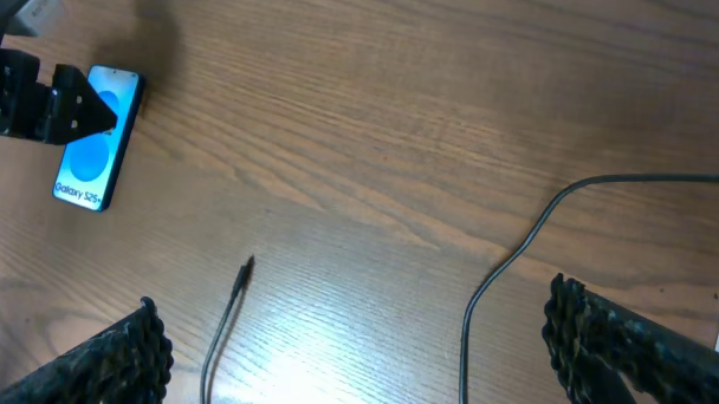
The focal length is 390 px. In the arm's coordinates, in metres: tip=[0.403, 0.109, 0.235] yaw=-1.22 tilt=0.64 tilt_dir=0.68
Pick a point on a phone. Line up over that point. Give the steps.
Phone: at (94, 155)
Spot straight below the gripper: (410, 279)
Error right in the picture ≈ -0.334 m
Error up in the picture ≈ 0.122 m
Picture right, in the arm's axes = (cos(yaw), sin(yaw)) = (cos(-1.22), sin(-1.22)) = (0.344, -0.939)
Picture up, in the arm's axes = (-sin(yaw), cos(yaw)) = (0.939, 0.344)
Move = error right × picture right + error up × picture up = -0.334 × (0.344, -0.939) + 0.122 × (0.939, 0.344) = (0.000, 0.356) m
New position = tip + move = (0.403, 0.109) + (0.000, 0.356) = (0.403, 0.465) m
Distance to move = √(0.000² + 0.356²) = 0.356 m
Already lined up (within 0.02 m)? 0.356 ≥ 0.02, so no
